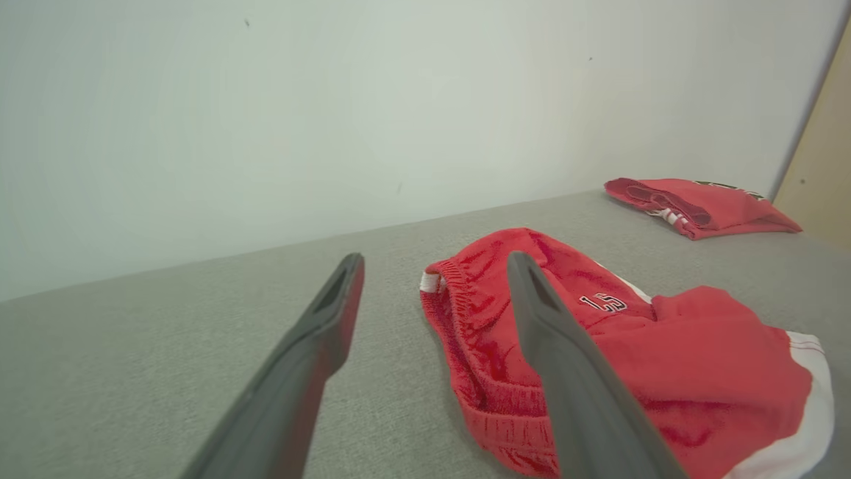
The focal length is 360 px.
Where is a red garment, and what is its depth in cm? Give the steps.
Location: (707, 208)
Edge pixels: (627, 202), (794, 221)
Apparent size = √((794 − 627)² + (221 − 202)²) = 168 px
Actual size ≈ 21.8 cm
Distance from the camera = focal length × actual size ÷ apparent size = 360 × 21.8 ÷ 168 = 46.7 cm
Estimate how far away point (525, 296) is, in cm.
9.4
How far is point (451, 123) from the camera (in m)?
0.61
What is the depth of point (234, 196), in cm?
52.4
